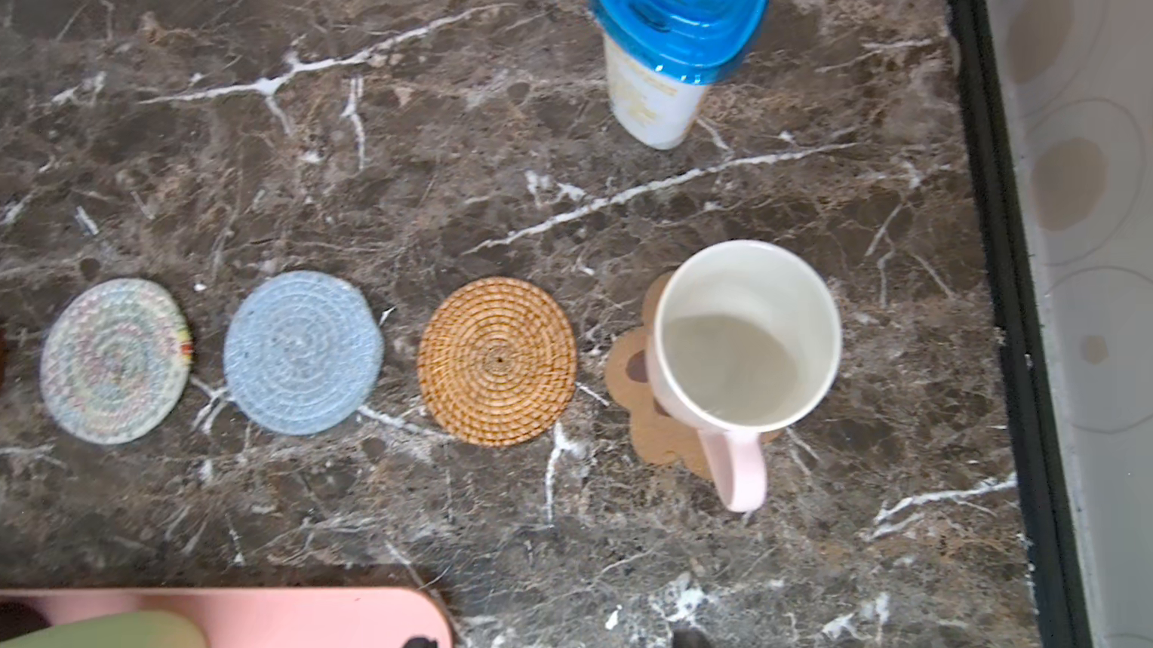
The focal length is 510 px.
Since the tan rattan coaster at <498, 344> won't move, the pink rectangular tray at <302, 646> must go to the right in the image to meet it.
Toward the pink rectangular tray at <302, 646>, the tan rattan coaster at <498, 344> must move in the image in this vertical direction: down.
